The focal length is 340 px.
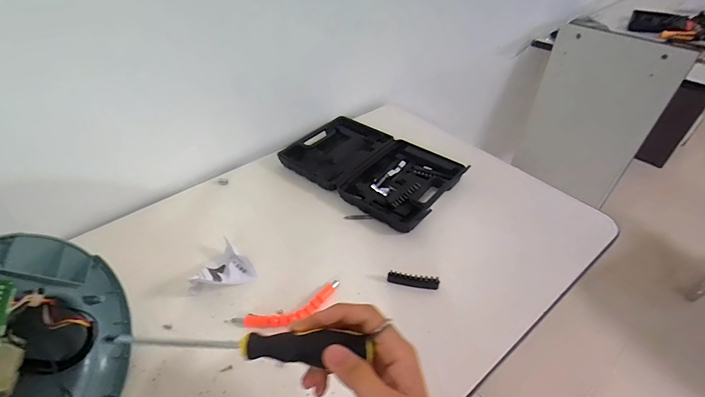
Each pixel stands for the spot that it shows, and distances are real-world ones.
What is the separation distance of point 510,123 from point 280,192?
113.4cm

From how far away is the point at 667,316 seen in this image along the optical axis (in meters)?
1.305

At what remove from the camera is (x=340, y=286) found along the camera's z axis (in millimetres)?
511

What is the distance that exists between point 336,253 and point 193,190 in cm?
31.8

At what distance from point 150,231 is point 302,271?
27.2 centimetres

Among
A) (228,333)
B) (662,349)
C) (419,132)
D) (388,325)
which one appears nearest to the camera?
(388,325)

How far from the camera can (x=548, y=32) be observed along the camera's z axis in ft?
3.429

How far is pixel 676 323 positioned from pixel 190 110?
6.306ft

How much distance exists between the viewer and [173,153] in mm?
1147

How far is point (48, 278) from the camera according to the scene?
0.359 m

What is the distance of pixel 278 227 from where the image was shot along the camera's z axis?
61.3 centimetres

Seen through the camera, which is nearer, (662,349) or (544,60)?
(544,60)

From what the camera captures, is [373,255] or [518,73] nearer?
[373,255]

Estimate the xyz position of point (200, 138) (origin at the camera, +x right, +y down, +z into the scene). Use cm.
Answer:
(-51.3, -20.4, 114.9)

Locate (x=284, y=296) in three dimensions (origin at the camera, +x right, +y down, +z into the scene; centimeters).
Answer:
(-10.1, 14.6, 50.6)

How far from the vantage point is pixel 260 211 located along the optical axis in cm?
64.1

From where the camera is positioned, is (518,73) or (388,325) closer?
(388,325)

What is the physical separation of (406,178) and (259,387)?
1.396 feet

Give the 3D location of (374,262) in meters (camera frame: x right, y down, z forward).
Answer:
(0.036, 0.103, 0.549)

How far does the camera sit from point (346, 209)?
624mm

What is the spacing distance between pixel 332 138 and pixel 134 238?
1.398 feet

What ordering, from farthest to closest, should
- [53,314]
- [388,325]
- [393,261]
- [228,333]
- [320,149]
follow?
[320,149]
[393,261]
[228,333]
[53,314]
[388,325]

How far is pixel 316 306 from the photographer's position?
18.99 inches
